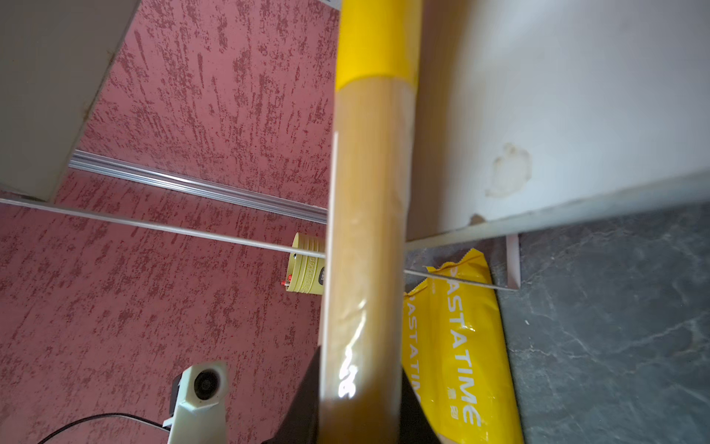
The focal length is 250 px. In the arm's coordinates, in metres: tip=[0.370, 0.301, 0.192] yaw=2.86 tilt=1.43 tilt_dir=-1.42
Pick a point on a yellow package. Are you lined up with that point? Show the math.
Yellow package: at (455, 356)
Spot straight below the gripper: (649, 383)
Gap right in the image: about -0.113 m
Gap up in the image: about 0.030 m
Image right, in the arm's axes = (cos(yaw), sin(yaw)) = (cos(2.86), sin(2.86)) = (-0.961, 0.278)
Image up, in the arm's axes = (-sin(yaw), cos(yaw)) = (-0.278, -0.961)
Move = gap right * image right + gap up * image up = -0.113 * (-0.961, 0.278) + 0.030 * (-0.278, -0.961) = (0.100, -0.060) m
Target = tip + move = (0.370, 0.301) + (0.100, -0.060) = (0.470, 0.241) m
Length of the move = sqrt(0.100^2 + (-0.060)^2) = 0.117 m
Lined up (within 0.02 m)? 0.117 >= 0.02, so no
